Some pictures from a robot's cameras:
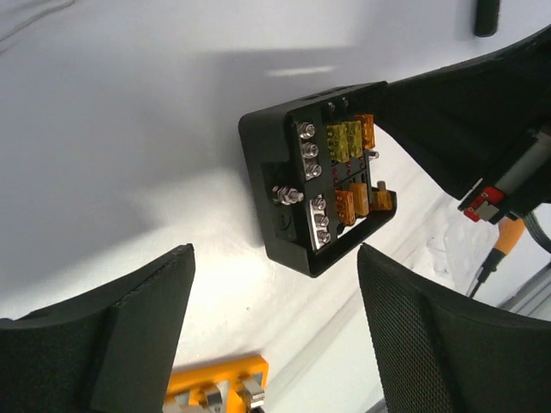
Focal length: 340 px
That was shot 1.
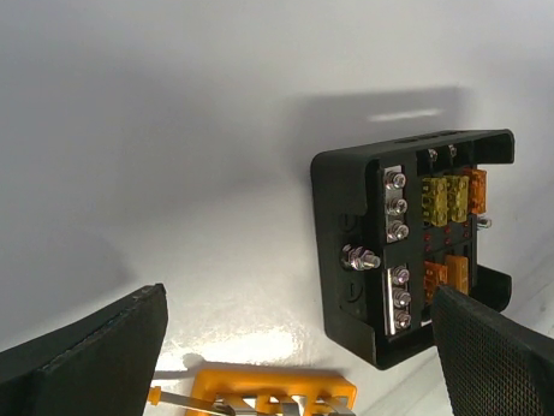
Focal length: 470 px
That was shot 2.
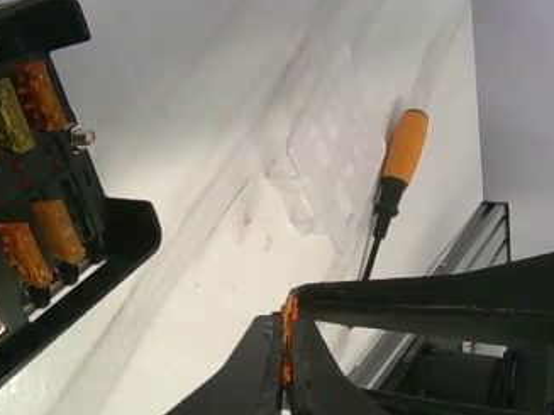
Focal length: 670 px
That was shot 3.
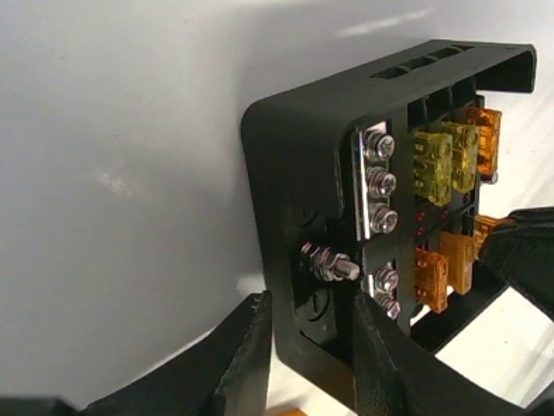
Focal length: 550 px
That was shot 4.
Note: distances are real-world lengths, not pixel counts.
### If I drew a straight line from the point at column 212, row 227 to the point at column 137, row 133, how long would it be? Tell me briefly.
Estimated: 31 mm.

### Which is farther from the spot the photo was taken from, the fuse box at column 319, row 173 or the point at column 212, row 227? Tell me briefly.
I'd go with the point at column 212, row 227.

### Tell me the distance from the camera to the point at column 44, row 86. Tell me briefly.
Estimated at 102 mm.

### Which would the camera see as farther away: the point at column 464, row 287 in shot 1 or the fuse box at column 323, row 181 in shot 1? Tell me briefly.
The point at column 464, row 287 in shot 1 is further.

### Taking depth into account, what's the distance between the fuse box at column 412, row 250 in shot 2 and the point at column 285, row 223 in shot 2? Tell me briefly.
~53 mm

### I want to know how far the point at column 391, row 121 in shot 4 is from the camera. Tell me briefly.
The depth is 129 mm.

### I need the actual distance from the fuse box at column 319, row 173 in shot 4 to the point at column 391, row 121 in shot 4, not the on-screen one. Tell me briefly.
It comes to 26 mm.

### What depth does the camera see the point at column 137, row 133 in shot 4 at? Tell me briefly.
It's 116 mm away.

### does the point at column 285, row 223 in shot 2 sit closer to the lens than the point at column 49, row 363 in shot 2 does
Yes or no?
no

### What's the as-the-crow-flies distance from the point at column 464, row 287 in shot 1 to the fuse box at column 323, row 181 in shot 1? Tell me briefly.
Roughly 302 mm.

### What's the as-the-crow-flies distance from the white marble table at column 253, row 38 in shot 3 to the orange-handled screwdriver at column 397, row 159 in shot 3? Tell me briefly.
About 162 mm.

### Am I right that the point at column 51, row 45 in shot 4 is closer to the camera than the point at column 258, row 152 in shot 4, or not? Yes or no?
yes

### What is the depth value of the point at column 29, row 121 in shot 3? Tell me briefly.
Around 180 mm.

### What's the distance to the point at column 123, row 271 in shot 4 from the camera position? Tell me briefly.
I'd say 123 mm.

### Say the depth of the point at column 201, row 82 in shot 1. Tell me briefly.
Looks like 162 mm.

